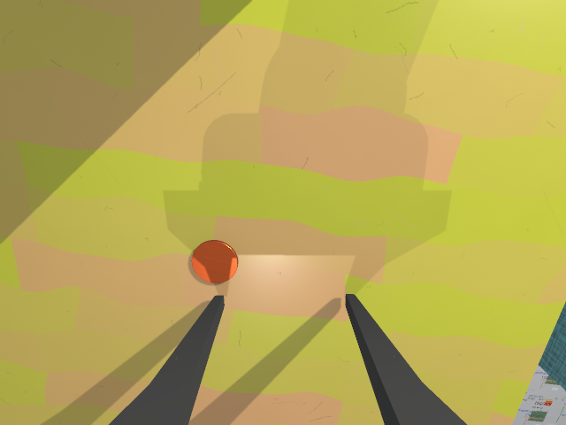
Q: what is distance of the point at (187, 82) to the camera
A: about 119 millimetres
Q: what is distance of the coin at (215, 261) to the camera
A: about 138 millimetres
Q: what is distance of the point at (149, 282) to the camera
A: about 144 millimetres
Q: what is distance of the point at (11, 211) to the camera
A: about 135 millimetres
Q: what is distance of the point at (34, 197) to the camera
A: about 133 millimetres
Q: what is distance of the point at (327, 65) to the camera
A: about 116 millimetres
Q: Camera-to-point at (60, 204) range?
A: about 134 millimetres
